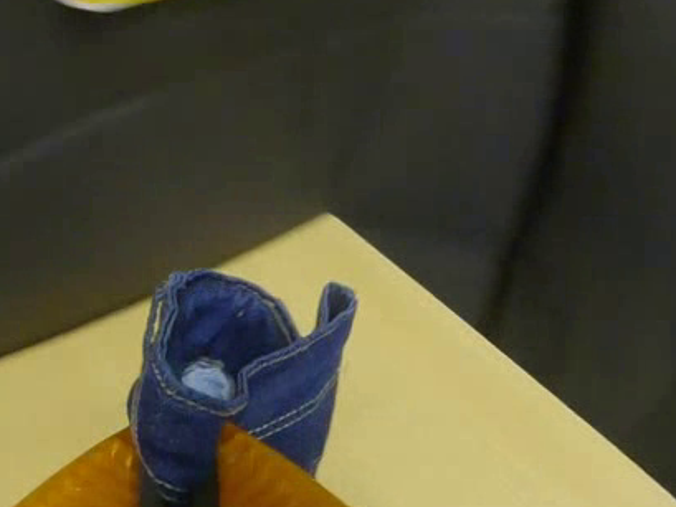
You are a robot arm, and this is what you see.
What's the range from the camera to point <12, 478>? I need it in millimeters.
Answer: 270
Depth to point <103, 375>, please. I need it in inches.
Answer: 13.4
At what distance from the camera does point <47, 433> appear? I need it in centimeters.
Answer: 29.9
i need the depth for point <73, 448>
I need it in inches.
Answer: 11.5
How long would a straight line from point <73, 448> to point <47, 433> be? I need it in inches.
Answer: 1.0
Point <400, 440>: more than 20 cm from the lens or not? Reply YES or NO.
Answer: YES
